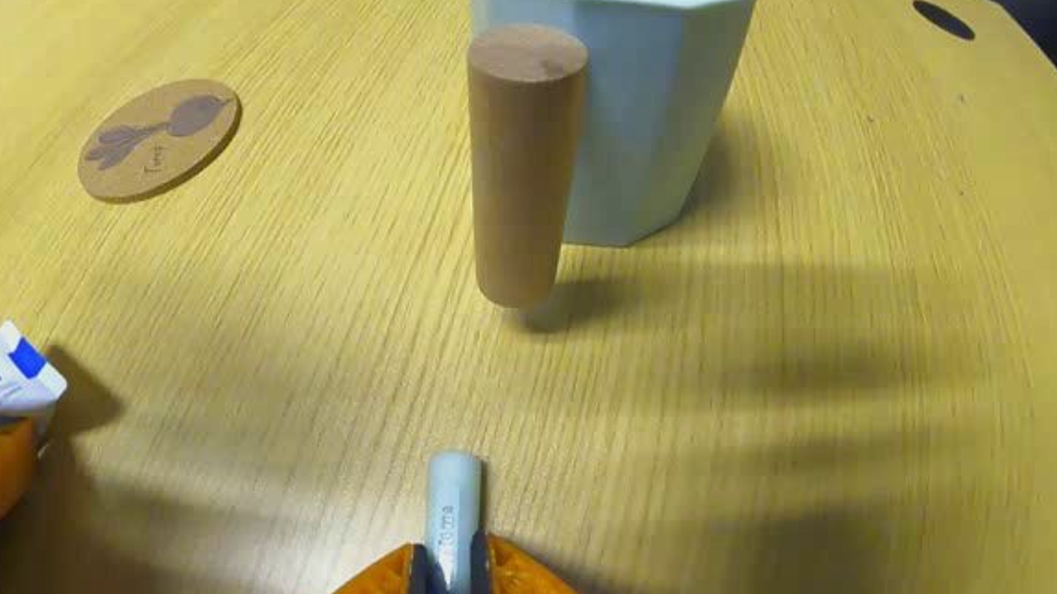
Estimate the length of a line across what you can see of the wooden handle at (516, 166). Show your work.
Physical size ≈ 2.1 cm
Opposite edges: (473, 166), (572, 166)
Size in pixels = 572 − 473 = 99 px
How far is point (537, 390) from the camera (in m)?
0.17
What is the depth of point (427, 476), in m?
0.16
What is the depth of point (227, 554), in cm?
15.2
